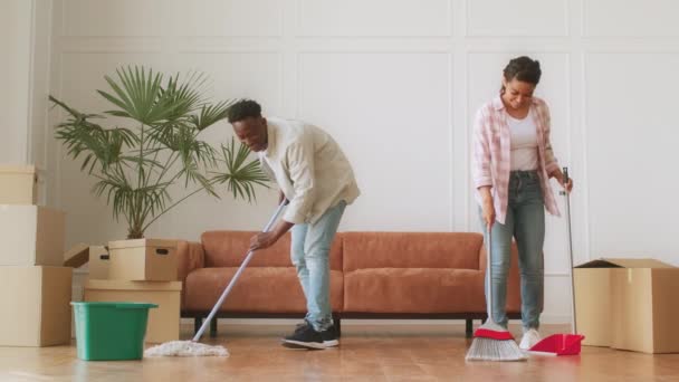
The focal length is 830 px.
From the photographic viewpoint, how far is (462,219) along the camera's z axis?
545 cm

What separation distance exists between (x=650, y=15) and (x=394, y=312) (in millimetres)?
2784

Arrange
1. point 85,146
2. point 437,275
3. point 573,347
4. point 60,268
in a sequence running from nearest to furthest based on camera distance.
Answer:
point 573,347, point 60,268, point 437,275, point 85,146

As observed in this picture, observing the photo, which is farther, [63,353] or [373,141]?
[373,141]

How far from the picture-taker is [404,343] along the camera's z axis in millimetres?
3775

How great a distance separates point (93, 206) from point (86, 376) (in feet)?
10.8

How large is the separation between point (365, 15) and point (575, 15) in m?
1.40

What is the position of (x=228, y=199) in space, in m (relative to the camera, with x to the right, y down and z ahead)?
(-0.73, 0.06, 5.47)

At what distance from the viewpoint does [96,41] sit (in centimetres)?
556

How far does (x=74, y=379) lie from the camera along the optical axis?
2287 mm

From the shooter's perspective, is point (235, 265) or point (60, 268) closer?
point (60, 268)

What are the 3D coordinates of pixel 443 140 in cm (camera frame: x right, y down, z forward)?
(70, -34, 551)

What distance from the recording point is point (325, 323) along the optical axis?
337cm

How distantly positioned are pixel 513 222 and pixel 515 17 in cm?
266

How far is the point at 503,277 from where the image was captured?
10.6ft

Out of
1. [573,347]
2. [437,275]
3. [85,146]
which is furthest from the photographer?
[85,146]

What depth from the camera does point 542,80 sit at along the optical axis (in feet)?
18.1

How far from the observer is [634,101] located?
5.49m

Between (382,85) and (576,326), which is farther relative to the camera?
(382,85)

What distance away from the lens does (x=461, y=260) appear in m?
4.87

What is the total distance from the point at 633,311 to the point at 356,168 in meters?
2.44

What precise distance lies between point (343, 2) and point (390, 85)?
650 millimetres

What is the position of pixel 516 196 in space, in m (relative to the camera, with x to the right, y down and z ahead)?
(0.69, 0.02, 3.22)
